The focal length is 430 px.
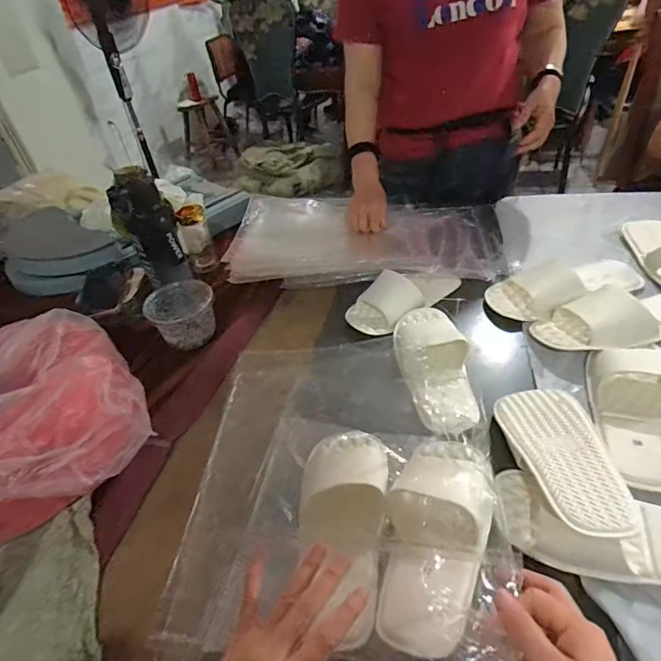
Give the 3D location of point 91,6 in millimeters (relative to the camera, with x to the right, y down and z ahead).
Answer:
(-1026, -1391, 1864)

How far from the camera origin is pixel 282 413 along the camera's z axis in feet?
2.01

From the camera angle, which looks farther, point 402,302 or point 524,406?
point 402,302

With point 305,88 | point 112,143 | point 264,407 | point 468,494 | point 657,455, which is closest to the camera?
point 468,494

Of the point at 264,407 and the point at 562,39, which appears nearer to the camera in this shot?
the point at 264,407

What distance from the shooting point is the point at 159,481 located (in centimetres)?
55.3

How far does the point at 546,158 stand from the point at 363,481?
81.66 inches

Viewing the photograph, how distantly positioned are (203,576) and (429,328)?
437 millimetres

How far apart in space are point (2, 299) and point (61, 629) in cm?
61.4

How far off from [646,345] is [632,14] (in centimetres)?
214.8

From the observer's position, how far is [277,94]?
247.5 cm

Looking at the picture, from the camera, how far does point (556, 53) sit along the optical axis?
883mm

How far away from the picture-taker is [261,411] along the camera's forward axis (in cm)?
61.2

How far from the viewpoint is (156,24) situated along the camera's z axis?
7.431 feet

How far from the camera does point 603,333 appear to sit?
0.61 meters

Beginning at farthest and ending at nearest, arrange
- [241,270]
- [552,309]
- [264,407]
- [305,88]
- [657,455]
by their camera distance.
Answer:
[305,88] > [241,270] > [552,309] > [264,407] > [657,455]

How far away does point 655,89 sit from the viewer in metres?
1.18

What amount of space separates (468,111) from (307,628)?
0.97 m

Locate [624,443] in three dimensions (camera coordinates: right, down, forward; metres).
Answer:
(0.344, 0.132, 0.507)

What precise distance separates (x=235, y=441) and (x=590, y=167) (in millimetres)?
2344

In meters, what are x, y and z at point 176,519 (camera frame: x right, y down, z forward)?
(-0.178, 0.220, 0.505)

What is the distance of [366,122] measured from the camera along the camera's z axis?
0.94m

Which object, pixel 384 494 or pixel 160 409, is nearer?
pixel 384 494
